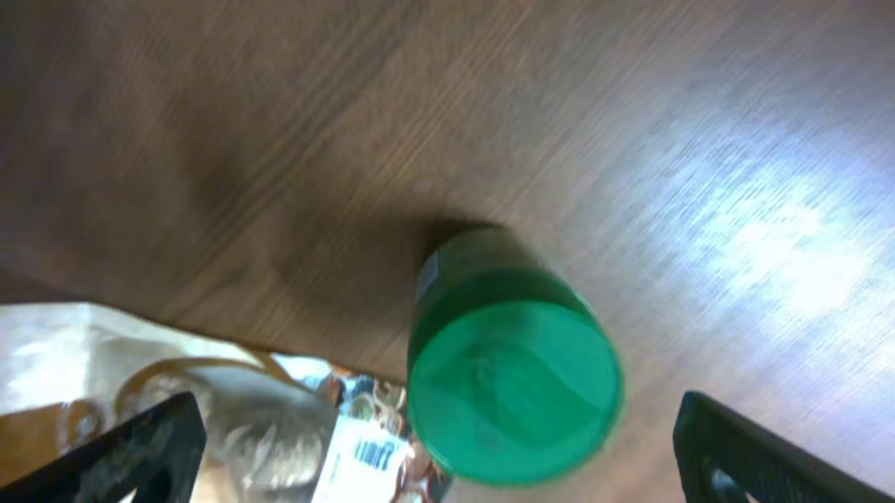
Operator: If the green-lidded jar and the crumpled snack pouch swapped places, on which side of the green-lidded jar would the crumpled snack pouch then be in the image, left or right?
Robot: right
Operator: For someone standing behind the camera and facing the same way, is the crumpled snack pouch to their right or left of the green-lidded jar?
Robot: left
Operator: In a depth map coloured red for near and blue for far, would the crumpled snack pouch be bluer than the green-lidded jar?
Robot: yes
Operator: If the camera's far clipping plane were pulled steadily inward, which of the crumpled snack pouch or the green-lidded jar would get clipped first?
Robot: the crumpled snack pouch
